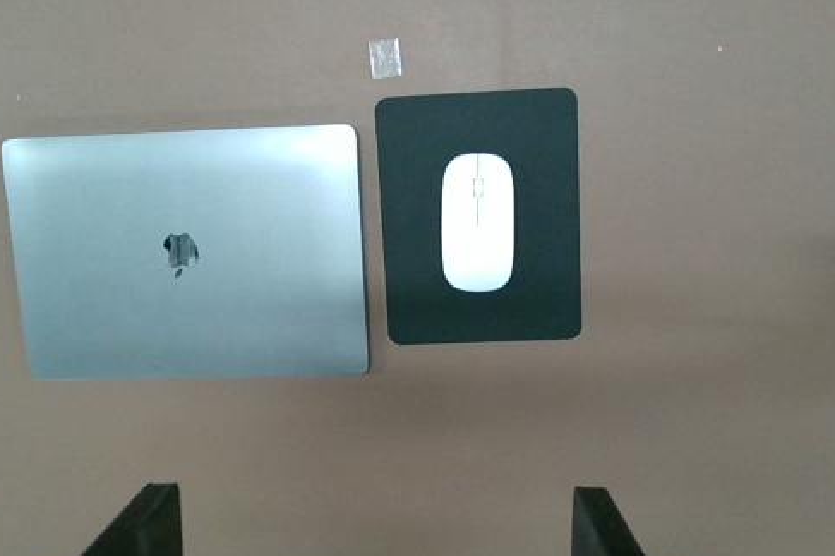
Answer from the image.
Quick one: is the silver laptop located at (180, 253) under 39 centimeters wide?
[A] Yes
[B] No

[A]

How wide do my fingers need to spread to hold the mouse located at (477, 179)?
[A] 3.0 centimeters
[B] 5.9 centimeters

[B]

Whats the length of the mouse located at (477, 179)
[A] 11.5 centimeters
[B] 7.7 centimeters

[A]

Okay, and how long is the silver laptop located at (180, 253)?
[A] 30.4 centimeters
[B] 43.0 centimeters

[A]

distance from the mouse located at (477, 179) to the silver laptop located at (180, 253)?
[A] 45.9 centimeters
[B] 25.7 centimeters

[B]

